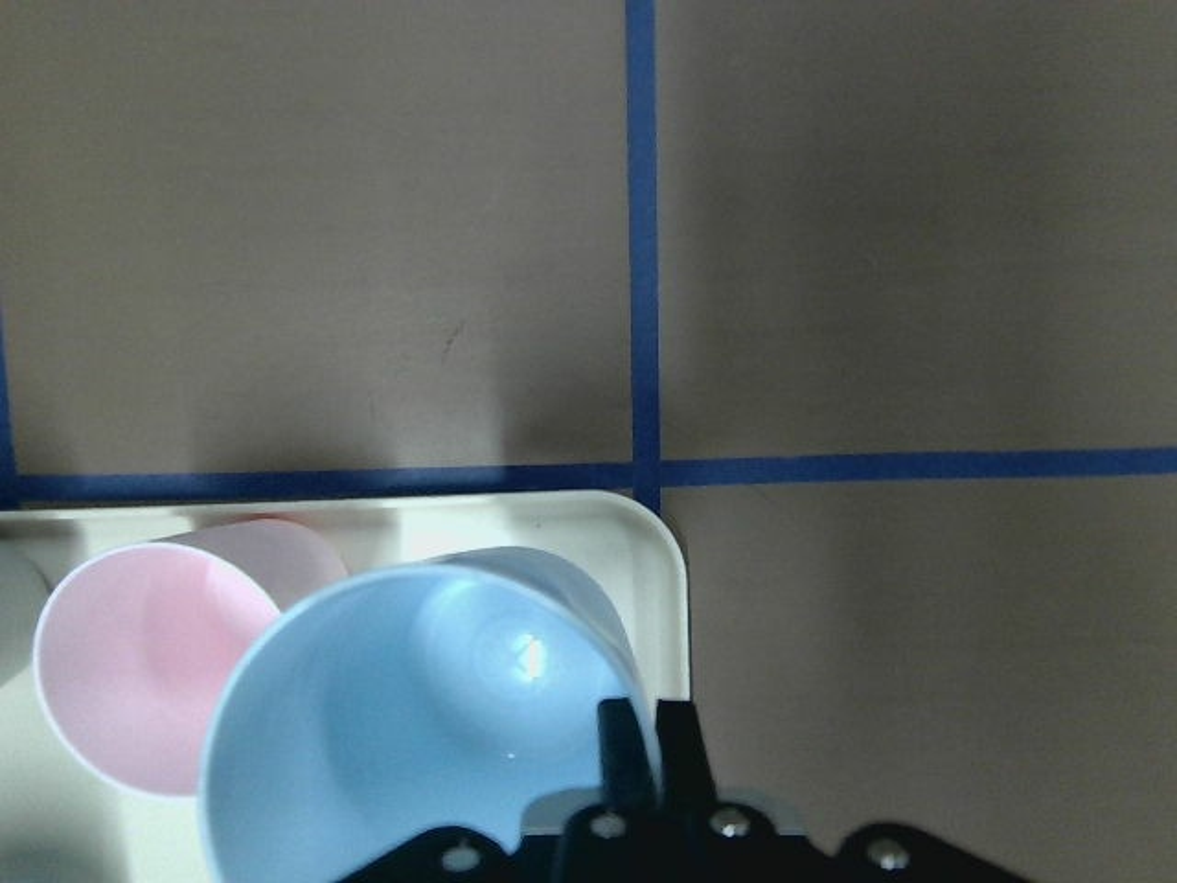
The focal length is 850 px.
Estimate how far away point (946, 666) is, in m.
0.318
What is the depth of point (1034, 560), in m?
0.311
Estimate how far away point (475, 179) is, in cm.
29.8
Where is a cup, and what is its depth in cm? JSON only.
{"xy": [423, 698], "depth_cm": 22.3}
